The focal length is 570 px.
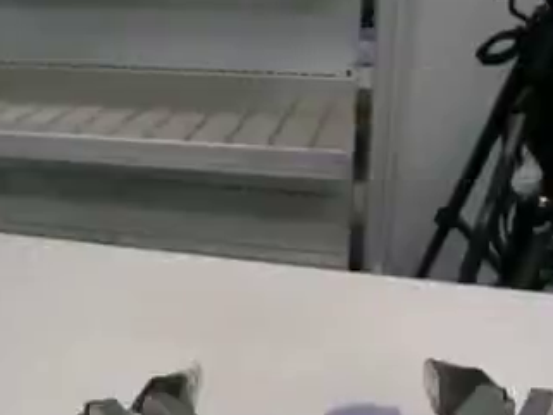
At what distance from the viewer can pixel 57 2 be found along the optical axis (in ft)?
3.74

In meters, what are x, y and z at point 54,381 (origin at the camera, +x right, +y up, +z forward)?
(-0.111, -0.087, 0.282)

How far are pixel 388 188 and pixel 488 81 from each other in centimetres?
28.4

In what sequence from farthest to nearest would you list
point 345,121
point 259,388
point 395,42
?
1. point 395,42
2. point 345,121
3. point 259,388

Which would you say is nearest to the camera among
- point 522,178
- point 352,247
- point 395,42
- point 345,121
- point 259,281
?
point 259,281

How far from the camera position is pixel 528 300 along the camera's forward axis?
330 millimetres

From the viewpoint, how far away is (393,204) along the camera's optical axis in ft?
3.94

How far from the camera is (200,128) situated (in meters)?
0.85

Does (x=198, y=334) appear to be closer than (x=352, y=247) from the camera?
Yes

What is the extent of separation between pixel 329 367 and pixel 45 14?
109.1 cm

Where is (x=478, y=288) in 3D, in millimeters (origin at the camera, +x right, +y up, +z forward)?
(124, -50, 343)

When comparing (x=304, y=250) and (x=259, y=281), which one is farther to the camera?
(x=304, y=250)

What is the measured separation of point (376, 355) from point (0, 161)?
1.18 m

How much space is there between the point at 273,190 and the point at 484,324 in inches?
33.14

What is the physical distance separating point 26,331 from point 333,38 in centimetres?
84.0

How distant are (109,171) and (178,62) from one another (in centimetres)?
27.2

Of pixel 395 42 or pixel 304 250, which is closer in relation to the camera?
pixel 395 42

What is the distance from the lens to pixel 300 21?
104.0cm

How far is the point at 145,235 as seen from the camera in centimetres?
126.2

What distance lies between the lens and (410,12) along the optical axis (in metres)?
1.06

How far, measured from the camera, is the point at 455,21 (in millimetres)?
1053

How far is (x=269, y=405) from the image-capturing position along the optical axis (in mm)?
262

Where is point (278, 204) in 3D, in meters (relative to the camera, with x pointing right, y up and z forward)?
(0.004, 0.005, 1.147)
